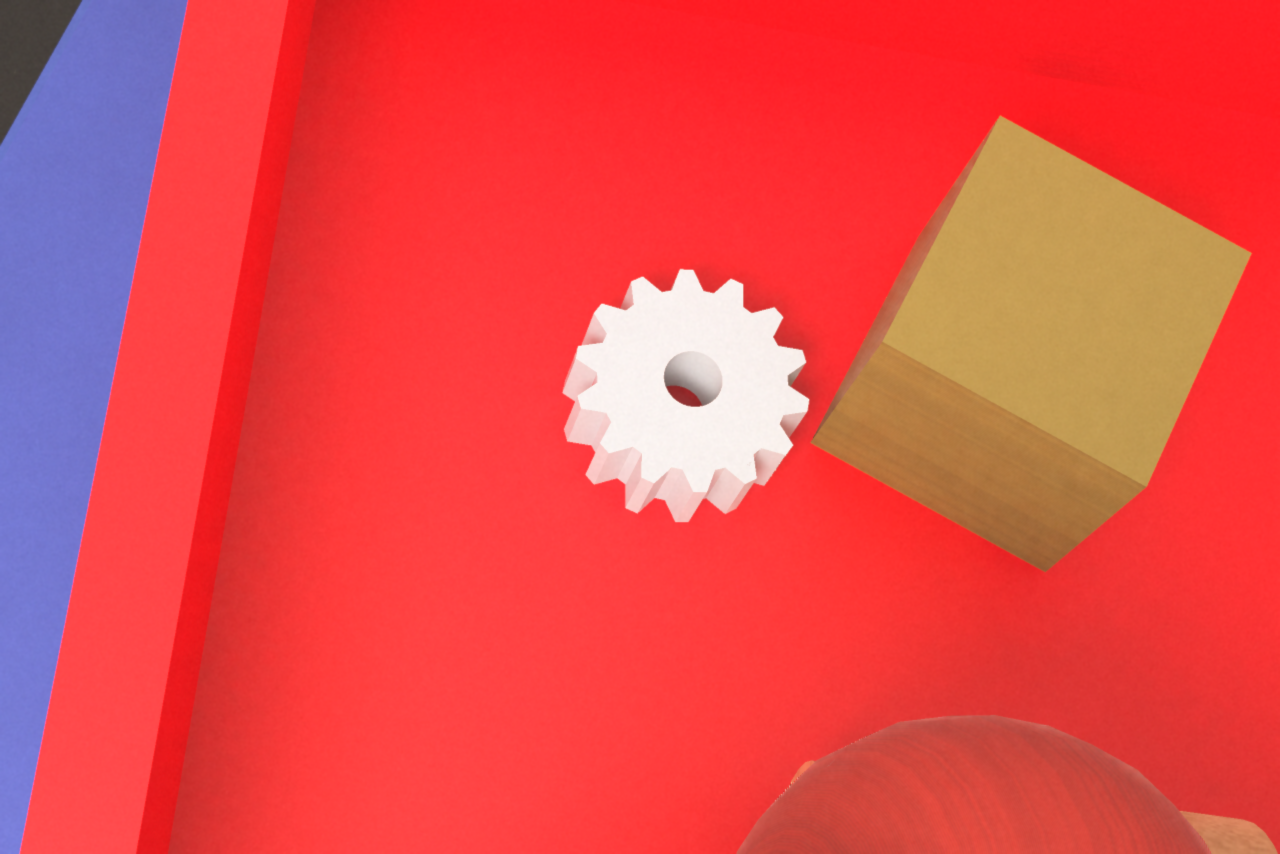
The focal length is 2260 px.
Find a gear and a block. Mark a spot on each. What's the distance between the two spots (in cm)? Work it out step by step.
Gear: at (701, 363), depth ≈ 36.2 cm
Block: at (1033, 348), depth ≈ 33.7 cm
Gap in the image plane ≈ 4.9 cm
Depth gap = 36.2 - 33.7 = 2.5 cm
Distance = √(gap in the image plane² + depth gap²) = √(4.9² + 2.5²) = 5.5 cm
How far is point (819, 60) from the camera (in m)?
0.399
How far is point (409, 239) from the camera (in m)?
0.374
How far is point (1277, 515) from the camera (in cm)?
38.4
